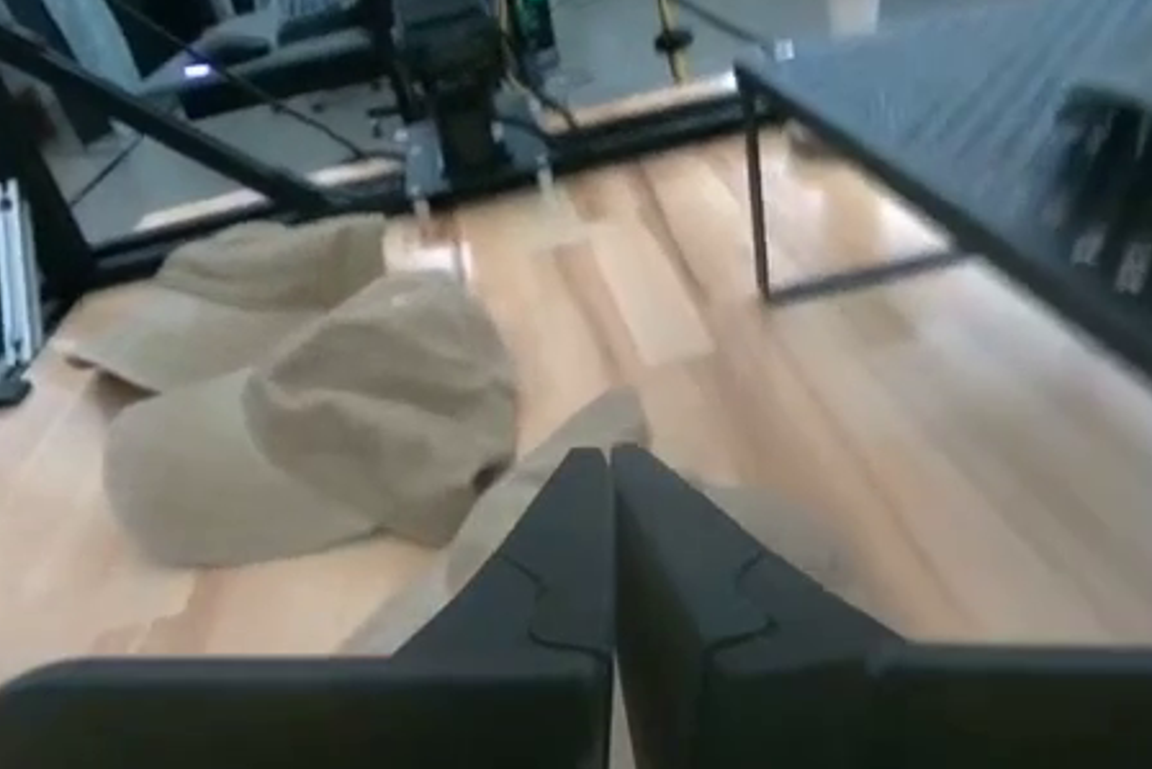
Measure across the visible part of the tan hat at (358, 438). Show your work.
Physical size ≈ 20.3 cm
Opposite edges: (145, 548), (511, 360)
Apparent size = √((511 − 145)² + (548 − 360)²) = 411 px
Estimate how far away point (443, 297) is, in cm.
45.0
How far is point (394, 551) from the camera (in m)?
0.372
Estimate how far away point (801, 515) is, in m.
0.321
